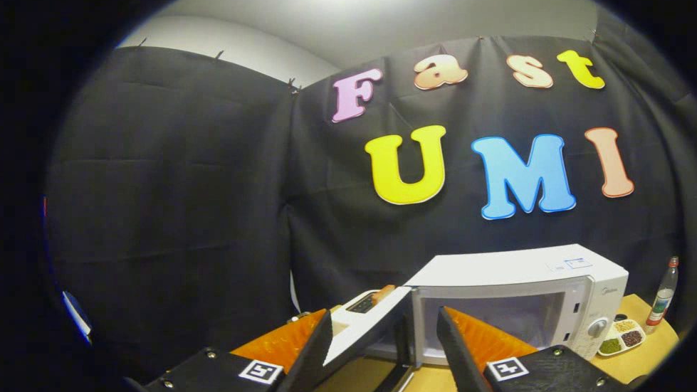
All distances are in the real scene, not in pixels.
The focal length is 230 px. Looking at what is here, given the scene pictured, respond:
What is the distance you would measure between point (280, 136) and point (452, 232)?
0.905 m

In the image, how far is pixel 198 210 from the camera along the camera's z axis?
754 mm

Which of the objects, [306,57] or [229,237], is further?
[306,57]

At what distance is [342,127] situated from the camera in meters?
0.990

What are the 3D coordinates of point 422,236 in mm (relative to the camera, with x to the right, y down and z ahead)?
(242, 151, 727)

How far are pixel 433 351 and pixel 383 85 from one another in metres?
1.109

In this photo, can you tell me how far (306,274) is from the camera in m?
0.968

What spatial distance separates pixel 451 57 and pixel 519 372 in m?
1.144

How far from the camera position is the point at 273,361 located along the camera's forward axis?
0.251 ft

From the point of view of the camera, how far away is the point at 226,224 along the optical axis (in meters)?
0.828

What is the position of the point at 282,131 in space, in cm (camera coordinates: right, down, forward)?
(-33.4, -36.5, 108.9)

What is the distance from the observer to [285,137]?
1100mm

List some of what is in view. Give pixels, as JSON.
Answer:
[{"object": "microwave", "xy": [529, 297]}, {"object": "white divided dish", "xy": [623, 337]}, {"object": "white appliance", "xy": [369, 304]}, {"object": "clear bottle", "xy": [663, 297]}]

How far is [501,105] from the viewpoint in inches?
25.03

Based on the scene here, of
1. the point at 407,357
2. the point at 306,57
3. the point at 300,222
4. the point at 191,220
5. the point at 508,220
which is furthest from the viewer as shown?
the point at 306,57

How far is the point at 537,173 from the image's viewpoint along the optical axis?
536 millimetres

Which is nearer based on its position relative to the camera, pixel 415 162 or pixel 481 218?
pixel 481 218

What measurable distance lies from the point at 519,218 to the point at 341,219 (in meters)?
0.641
